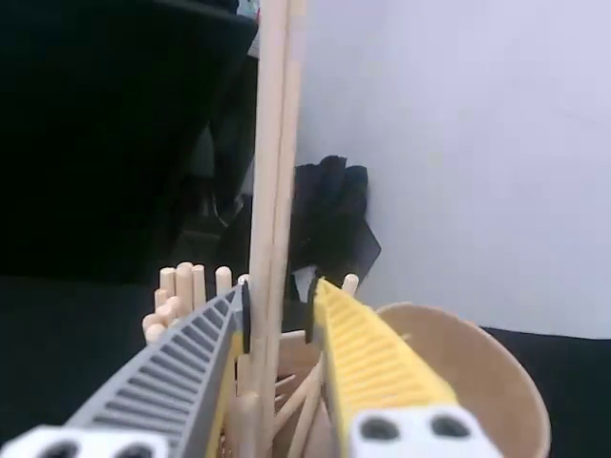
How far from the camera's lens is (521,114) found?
0.733 meters

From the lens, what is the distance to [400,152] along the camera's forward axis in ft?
3.302

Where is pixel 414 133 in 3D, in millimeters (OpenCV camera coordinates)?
(266, -200, 967)

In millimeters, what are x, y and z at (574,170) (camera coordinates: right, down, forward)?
(414, -78, 645)

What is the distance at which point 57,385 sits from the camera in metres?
0.296

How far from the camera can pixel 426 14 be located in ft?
3.171

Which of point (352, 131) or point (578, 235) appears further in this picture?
point (352, 131)

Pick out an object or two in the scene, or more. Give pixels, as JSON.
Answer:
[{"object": "stored chopsticks", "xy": [183, 281]}, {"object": "paper cups", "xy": [487, 366]}, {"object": "held chopsticks", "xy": [271, 142]}]

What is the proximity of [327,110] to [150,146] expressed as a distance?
2.736 ft

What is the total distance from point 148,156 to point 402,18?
2.519 feet

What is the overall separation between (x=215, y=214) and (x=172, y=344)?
1517 millimetres

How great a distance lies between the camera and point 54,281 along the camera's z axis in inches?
14.20

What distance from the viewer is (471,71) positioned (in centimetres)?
84.2

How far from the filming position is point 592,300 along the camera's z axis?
60.7 centimetres

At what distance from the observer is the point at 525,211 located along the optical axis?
27.93 inches

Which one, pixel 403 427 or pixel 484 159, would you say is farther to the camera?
pixel 484 159

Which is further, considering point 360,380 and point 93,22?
point 93,22

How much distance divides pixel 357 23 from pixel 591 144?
2.482 ft
